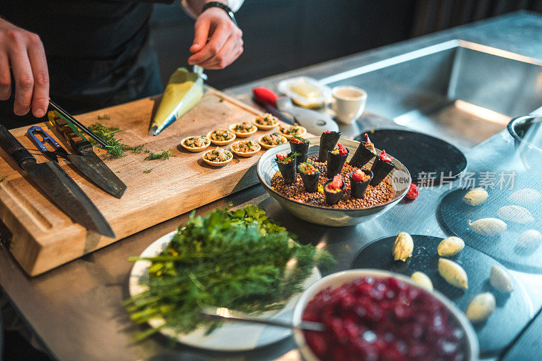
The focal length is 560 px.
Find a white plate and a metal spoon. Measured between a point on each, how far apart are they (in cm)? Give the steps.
White plate: pixel (228, 328), depth ≈ 69.6 cm
Metal spoon: pixel (253, 320), depth ≈ 63.9 cm
Gap in the image plane ≈ 4.1 cm
Depth gap = 69.6 - 63.9 = 5.7 cm
Total distance = √(gap in the image plane² + depth gap²) = √(4.1² + 5.7²) = 7.0 cm
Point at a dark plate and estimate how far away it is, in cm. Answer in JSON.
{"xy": [477, 284], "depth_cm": 77.7}
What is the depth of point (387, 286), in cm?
65.0
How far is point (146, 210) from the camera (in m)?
0.870
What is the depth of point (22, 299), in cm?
75.1
